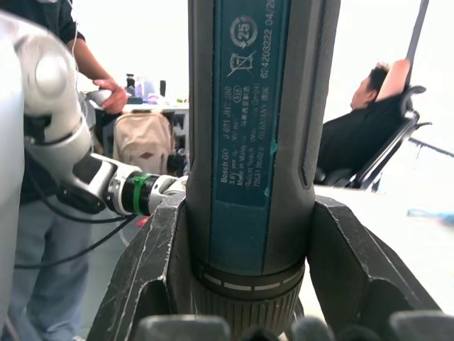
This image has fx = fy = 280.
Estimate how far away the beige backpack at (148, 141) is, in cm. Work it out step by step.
True span ≈ 26.0 cm
Edge pixels: (114, 139), (174, 143)
Apparent span = √((174 - 114)² + (143 - 139)²) = 60 px
Depth = focal length × true span / apparent span = 280 × 26.0 / 60 = 121.3 cm
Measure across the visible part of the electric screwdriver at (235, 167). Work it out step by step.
True span ≈ 3.2 cm
Edge pixels: (190, 167), (315, 169)
Apparent span = √((315 - 190)² + (169 - 167)²) = 125 px
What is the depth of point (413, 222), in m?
0.574
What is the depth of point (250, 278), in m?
0.078
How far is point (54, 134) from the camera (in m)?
0.299
